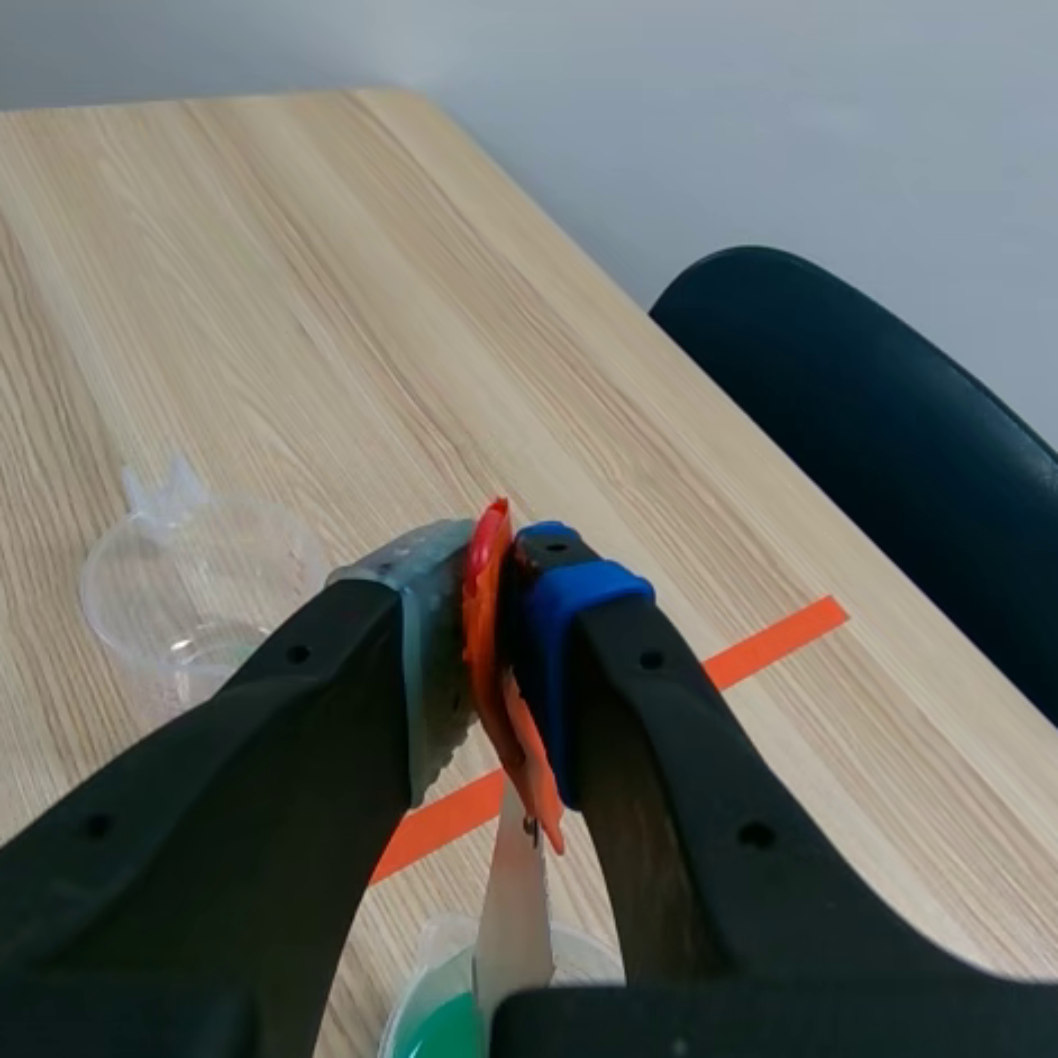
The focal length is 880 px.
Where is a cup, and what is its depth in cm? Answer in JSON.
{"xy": [194, 578], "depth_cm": 45.1}
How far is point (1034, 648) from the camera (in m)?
0.55
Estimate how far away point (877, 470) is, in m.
0.62
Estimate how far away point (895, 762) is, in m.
0.48
